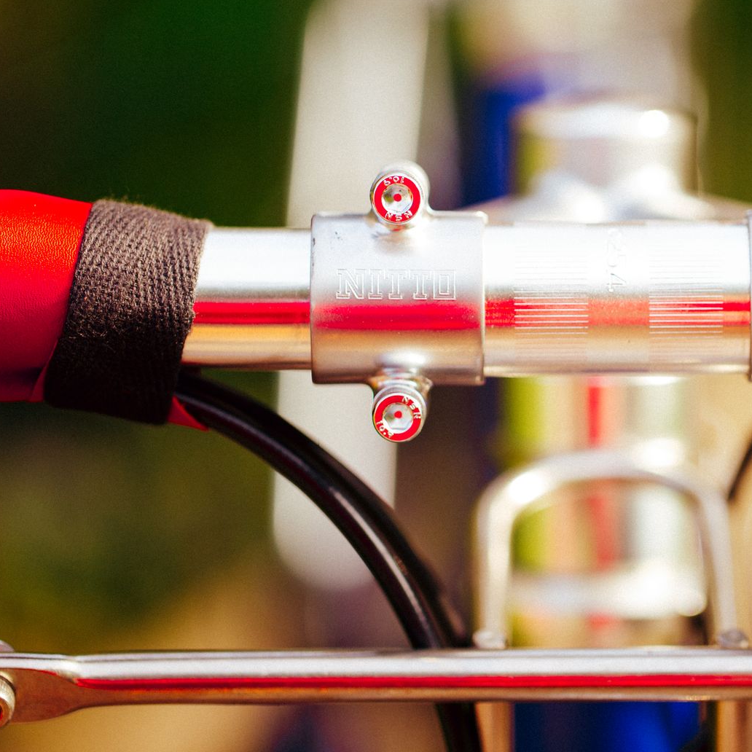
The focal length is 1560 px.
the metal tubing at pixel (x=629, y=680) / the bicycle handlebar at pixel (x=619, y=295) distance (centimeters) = 7.3
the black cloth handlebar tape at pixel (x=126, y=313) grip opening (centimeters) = 2.3
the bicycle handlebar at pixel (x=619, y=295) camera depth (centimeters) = 30.0
